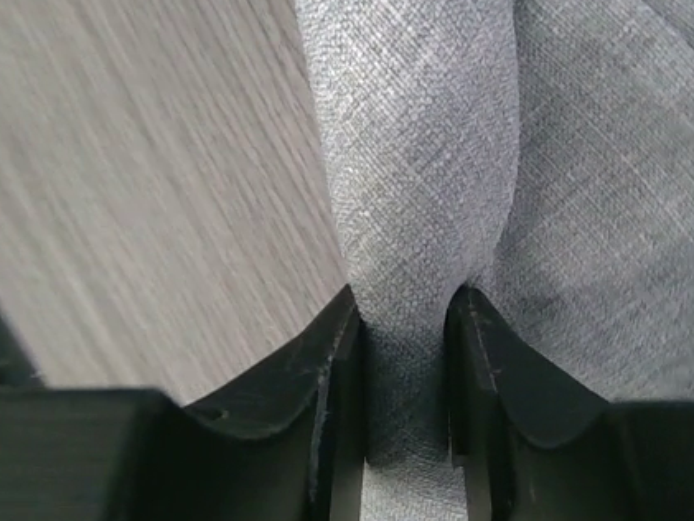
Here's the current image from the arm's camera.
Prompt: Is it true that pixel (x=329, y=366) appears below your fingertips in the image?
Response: Yes.

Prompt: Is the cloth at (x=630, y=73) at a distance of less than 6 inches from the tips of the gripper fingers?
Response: Yes.

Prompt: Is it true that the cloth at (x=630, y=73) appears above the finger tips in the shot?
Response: Yes.

